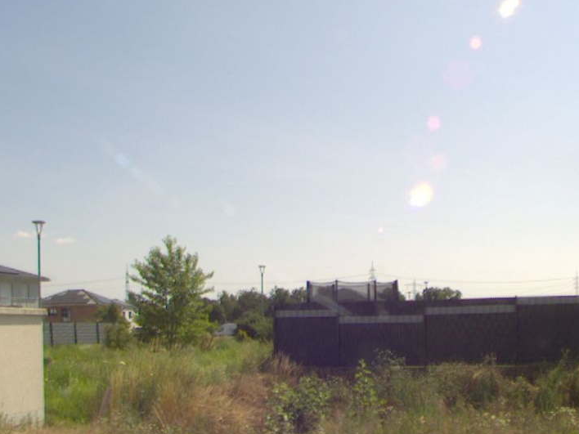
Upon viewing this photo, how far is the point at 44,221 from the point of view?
102ft

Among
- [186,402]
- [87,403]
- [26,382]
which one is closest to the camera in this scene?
[26,382]

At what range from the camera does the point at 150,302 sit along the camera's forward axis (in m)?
31.5

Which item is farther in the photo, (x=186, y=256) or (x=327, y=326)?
(x=186, y=256)

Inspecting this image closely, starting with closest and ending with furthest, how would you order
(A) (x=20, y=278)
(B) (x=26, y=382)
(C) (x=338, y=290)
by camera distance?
(B) (x=26, y=382), (C) (x=338, y=290), (A) (x=20, y=278)

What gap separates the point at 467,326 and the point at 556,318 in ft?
7.84

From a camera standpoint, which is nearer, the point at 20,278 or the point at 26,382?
the point at 26,382

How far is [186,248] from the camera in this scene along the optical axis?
1257 inches

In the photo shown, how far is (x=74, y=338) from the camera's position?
49048 millimetres

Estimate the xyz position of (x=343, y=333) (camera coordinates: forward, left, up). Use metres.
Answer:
(23.08, -1.56, -3.28)

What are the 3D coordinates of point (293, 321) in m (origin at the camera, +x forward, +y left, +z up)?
(23.65, -0.13, -3.00)

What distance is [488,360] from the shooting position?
856 inches

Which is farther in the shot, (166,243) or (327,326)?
(166,243)

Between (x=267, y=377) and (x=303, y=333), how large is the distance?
2.30 m

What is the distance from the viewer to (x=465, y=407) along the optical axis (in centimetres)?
1791

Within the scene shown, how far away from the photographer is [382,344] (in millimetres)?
22705

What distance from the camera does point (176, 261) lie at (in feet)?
105

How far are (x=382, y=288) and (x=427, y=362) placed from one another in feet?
9.03

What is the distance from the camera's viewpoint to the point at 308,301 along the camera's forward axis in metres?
24.4

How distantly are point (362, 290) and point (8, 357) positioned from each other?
40.9 ft

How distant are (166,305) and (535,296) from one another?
15.5 m

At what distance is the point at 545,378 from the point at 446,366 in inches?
99.8

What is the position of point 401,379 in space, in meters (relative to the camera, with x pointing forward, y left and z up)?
(21.13, -3.02, -4.20)
